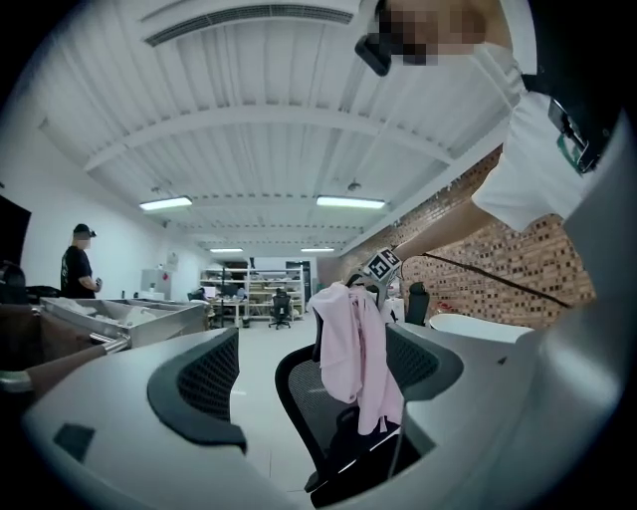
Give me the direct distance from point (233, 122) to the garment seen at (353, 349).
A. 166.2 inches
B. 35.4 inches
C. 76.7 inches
C
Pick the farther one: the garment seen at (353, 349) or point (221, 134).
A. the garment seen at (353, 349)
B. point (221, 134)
B
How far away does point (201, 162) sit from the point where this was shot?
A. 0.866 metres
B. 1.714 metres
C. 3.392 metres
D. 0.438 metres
B
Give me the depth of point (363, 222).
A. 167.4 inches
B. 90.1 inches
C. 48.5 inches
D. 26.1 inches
A
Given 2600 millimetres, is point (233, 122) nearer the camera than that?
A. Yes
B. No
A
